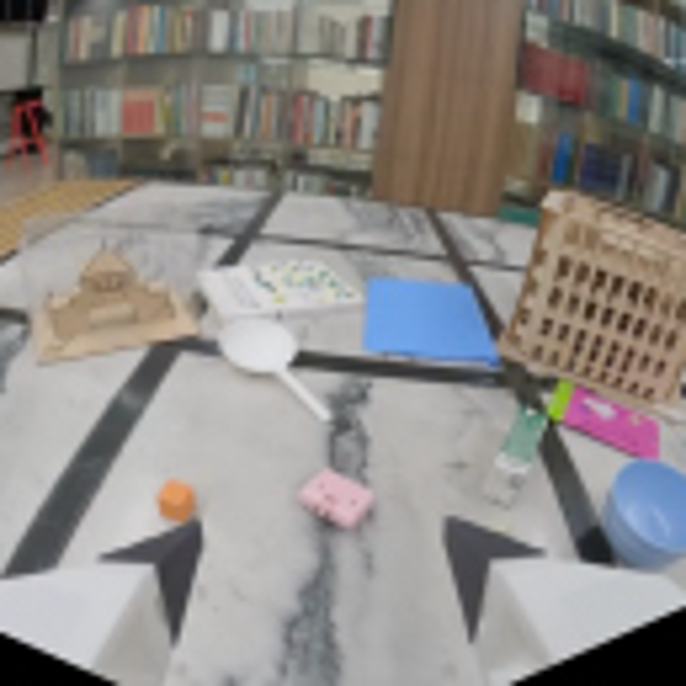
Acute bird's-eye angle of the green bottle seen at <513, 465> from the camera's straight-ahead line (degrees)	29 degrees
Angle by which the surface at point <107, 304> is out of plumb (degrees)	2 degrees
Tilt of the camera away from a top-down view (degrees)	60 degrees
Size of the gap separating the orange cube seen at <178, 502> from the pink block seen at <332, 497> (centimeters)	10.6 centimetres
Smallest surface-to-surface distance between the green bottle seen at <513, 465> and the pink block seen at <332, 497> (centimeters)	13.4 centimetres
